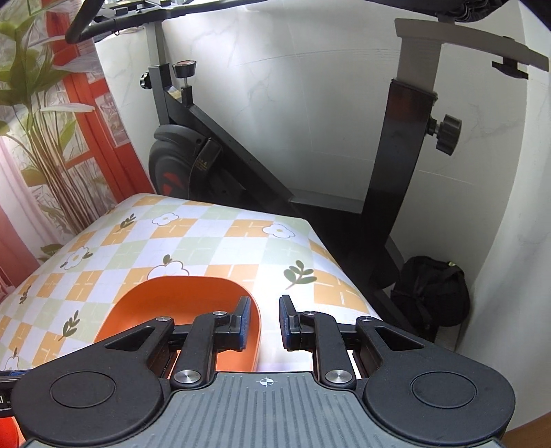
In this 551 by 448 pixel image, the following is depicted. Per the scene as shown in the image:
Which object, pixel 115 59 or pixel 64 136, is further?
pixel 115 59

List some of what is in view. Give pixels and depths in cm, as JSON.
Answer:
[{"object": "black bag", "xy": [430, 293], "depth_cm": 61.6}, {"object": "black exercise bike", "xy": [241, 165], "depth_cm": 54.0}]

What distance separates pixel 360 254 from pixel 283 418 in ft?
1.501

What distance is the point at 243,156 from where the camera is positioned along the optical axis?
1.735 feet

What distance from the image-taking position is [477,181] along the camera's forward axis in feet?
1.494

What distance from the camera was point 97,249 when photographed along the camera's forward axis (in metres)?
0.354

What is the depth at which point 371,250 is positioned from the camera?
1.454ft

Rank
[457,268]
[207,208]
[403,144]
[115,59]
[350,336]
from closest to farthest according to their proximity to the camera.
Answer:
[350,336], [403,144], [207,208], [457,268], [115,59]

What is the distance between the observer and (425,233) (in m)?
0.648

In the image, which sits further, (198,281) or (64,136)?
(64,136)

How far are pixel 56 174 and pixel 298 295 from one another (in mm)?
626

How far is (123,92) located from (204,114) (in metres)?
0.494

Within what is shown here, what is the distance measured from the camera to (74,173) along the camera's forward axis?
49.3 cm

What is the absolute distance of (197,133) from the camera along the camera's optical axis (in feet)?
1.839

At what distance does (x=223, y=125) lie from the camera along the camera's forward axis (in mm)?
883

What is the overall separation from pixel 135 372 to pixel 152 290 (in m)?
0.171

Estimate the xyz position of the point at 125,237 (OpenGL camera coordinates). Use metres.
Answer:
(-0.213, 0.005, -0.357)

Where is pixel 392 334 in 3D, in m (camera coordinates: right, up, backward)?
(0.044, -0.032, -0.077)
